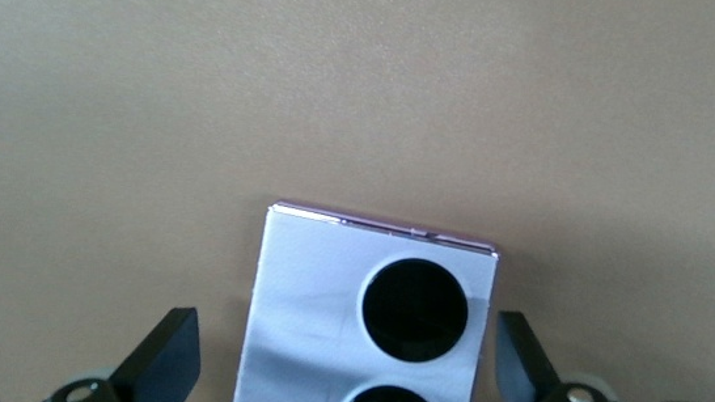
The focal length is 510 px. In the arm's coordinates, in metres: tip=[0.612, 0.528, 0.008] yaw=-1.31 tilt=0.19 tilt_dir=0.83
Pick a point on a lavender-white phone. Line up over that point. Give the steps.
Lavender-white phone: at (363, 341)
Where the gripper would land: (352, 324)
Offset right in the image ≈ 0.004 m
Offset up in the image ≈ -0.003 m
Image right, in the arm's axes = (cos(yaw), sin(yaw)) = (cos(-1.31), sin(-1.31)) = (0.258, -0.966)
Image up, in the arm's axes = (-sin(yaw), cos(yaw)) = (0.966, 0.258)
Move = offset right × image right + offset up × image up = 0.004 × (0.258, -0.966) + (-0.003) × (0.966, 0.258) = (-0.002, -0.005) m
Target = tip + move = (0.612, 0.528) + (-0.002, -0.005) = (0.610, 0.523) m
Distance to move = √((-0.002)² + (-0.005)²) = 0.005 m
Lined up before moving (within 0.02 m)? 0.005 < 0.02, so yes
